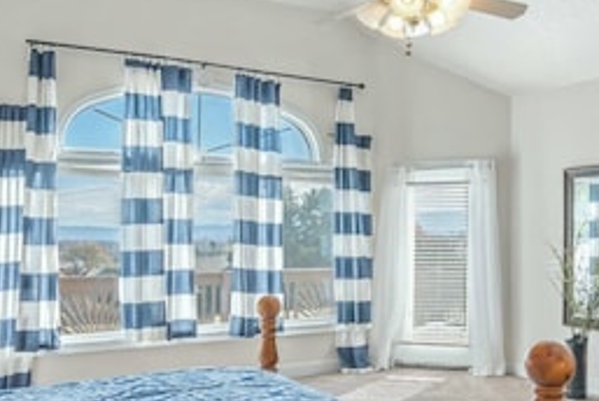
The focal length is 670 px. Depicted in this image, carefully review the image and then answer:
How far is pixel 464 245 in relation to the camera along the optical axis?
5890 mm

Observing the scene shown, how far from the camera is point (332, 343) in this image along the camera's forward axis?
573cm

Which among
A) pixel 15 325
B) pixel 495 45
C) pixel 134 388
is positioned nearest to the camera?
pixel 134 388

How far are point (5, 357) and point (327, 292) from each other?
2628 mm

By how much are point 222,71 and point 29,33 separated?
140 cm

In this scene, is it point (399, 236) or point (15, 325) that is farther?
point (399, 236)

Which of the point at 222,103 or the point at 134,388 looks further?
the point at 222,103

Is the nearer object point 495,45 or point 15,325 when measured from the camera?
point 15,325

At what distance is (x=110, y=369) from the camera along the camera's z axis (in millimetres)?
4811

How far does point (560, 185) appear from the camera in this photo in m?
5.47

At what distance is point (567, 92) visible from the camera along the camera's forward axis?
17.9 feet

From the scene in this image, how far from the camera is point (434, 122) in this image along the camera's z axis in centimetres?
597

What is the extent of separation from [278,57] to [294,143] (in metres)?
0.72

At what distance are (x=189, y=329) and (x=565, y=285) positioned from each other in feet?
9.69

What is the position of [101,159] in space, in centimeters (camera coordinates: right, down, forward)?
(-144, -29, 499)

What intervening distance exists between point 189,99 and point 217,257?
1.25m

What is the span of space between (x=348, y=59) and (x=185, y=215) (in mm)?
2003

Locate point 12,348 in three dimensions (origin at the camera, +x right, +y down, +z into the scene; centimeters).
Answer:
(-188, 98, 443)

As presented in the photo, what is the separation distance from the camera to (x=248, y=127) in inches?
209

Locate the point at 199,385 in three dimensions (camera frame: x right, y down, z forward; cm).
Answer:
(-39, 73, 261)

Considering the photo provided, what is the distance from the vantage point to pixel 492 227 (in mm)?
5729

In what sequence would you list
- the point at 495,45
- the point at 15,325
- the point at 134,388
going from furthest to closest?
the point at 495,45, the point at 15,325, the point at 134,388

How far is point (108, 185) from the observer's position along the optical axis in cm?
506
